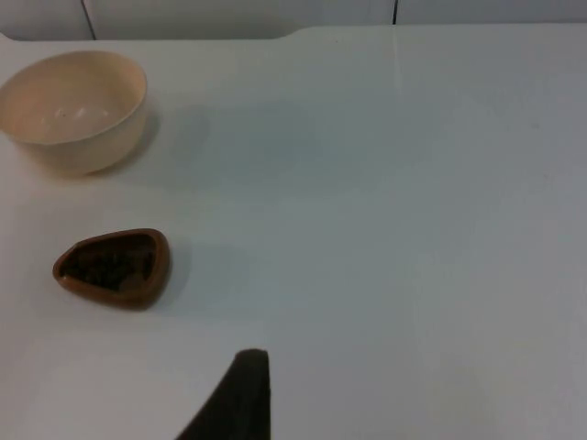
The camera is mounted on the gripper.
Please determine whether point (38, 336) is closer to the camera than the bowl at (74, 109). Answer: yes
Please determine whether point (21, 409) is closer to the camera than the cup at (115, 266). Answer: yes
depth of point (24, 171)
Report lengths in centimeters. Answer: Its depth is about 57.1 centimeters.
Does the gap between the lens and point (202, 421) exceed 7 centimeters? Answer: yes
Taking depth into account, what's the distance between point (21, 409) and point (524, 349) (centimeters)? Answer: Around 37.2 centimeters, point to point.
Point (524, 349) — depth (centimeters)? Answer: About 42.3 centimeters.
